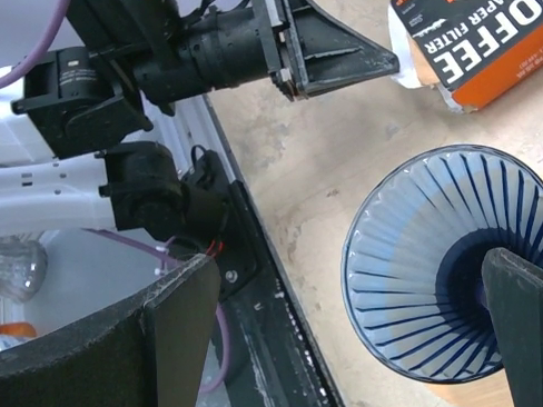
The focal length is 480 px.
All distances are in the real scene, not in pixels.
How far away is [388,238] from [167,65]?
0.23 meters

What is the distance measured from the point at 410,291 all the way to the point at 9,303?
897 mm

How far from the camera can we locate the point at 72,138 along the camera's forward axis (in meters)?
0.40

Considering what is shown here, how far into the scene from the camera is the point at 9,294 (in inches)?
33.86

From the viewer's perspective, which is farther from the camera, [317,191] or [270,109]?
[270,109]

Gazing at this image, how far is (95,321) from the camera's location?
98 millimetres

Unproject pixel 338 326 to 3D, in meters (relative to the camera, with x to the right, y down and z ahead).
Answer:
(0.064, 0.115, 0.448)

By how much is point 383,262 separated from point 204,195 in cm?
36.3

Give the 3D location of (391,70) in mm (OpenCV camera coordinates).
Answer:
(97, -108, 382)

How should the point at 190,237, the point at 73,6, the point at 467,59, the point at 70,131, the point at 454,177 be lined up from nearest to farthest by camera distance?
the point at 454,177 < the point at 73,6 < the point at 467,59 < the point at 70,131 < the point at 190,237

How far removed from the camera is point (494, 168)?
0.19 meters

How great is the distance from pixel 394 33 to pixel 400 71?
4.2 cm

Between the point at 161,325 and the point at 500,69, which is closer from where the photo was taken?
the point at 161,325

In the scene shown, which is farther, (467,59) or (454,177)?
(467,59)

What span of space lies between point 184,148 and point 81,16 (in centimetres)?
35.9

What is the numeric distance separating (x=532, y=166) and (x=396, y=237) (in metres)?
0.21

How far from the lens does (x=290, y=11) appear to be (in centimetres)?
36.9

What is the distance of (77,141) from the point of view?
1.331 ft

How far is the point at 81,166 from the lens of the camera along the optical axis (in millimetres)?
481

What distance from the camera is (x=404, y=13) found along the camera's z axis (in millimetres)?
422

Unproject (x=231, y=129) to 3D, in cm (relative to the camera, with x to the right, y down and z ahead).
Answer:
(-4.9, -9.6, 64.6)

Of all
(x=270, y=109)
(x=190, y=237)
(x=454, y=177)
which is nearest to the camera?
(x=454, y=177)

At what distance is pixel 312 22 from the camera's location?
0.38 metres
